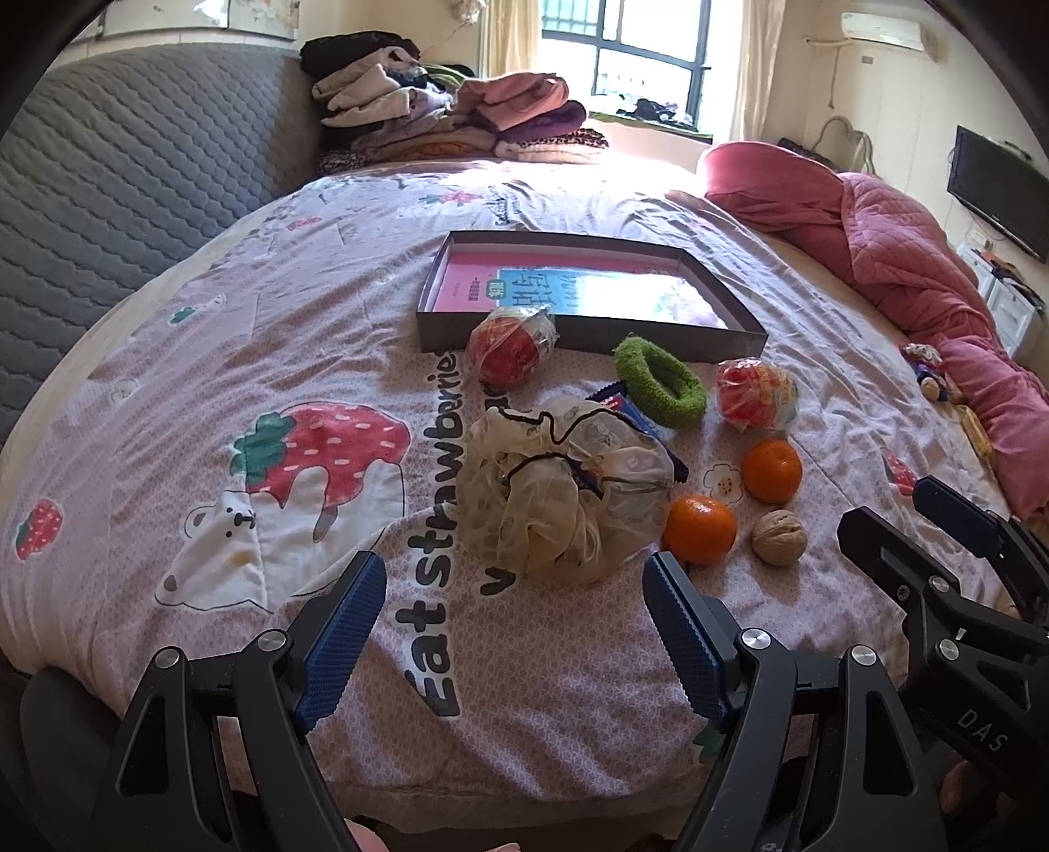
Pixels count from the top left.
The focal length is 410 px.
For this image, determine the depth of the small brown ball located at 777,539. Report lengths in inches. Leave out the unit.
7.1
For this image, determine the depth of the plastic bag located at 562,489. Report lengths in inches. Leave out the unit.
6.5
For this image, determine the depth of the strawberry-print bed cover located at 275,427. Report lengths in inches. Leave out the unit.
9.0
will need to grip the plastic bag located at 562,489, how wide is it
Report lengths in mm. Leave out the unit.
102
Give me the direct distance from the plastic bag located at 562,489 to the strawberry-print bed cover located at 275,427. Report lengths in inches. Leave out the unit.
7.4
